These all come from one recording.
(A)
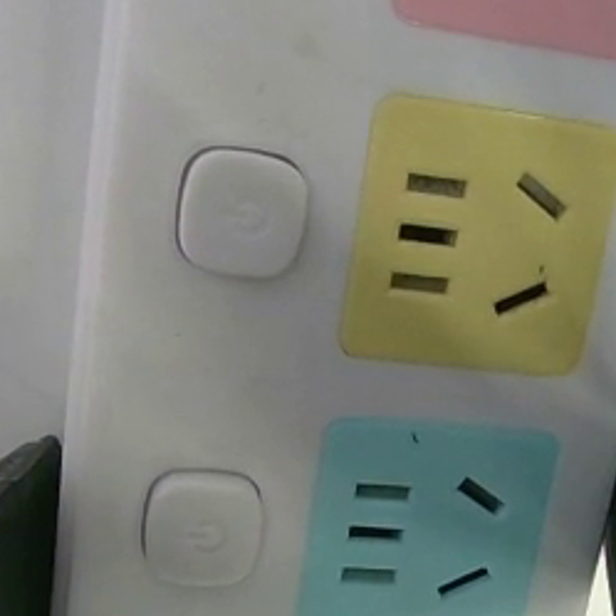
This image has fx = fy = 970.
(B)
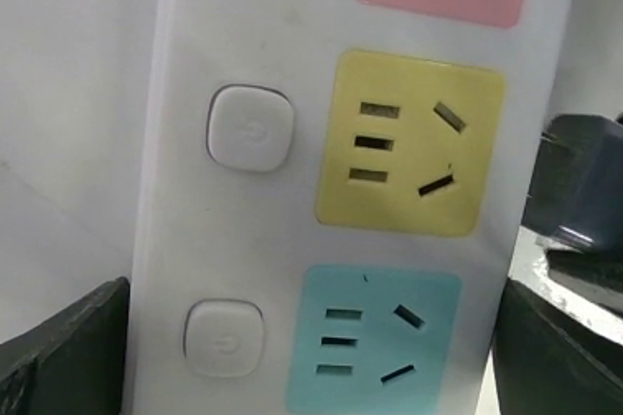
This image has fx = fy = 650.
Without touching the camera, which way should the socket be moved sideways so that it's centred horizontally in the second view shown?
left
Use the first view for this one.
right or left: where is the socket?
right
